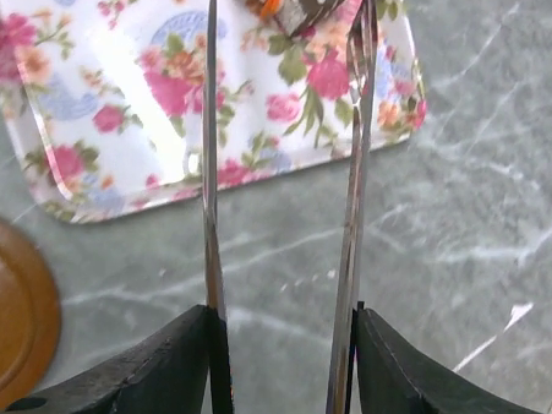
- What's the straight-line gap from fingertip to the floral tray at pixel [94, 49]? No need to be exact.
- Approximately 0.18 m.
